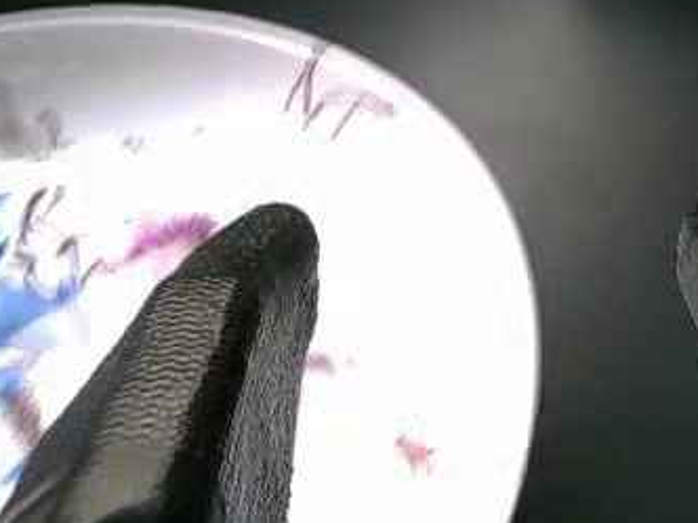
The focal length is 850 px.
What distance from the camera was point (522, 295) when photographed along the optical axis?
0.162m

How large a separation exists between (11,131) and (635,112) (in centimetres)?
18.8

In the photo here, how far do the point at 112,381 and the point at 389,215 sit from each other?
133mm

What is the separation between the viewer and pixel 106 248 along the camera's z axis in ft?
0.694

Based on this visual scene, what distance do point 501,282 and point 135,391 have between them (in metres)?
0.110

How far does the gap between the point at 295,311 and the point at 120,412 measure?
0.030 meters

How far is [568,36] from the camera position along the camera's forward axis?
0.303m

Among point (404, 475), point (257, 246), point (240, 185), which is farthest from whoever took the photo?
point (240, 185)

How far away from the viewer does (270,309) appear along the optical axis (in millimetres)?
80

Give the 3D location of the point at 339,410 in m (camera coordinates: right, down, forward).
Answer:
(-0.001, 0.029, 0.175)

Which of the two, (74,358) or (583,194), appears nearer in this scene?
(74,358)

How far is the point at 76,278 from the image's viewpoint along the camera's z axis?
20.6 centimetres

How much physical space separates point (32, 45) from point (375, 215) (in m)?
0.106

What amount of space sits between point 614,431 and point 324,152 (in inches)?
3.77

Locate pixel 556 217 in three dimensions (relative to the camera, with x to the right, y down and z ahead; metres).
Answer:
(0.057, -0.012, 0.229)

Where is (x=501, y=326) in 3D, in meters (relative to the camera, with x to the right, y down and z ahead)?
(0.029, 0.012, 0.164)

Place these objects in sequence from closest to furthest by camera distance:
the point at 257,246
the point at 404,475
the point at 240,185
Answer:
the point at 257,246
the point at 404,475
the point at 240,185

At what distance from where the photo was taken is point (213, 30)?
22.0cm

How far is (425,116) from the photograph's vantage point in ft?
0.632

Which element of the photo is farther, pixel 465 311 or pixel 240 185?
pixel 240 185

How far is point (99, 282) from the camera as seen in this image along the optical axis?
8.07 inches

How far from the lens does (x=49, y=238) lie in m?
0.215
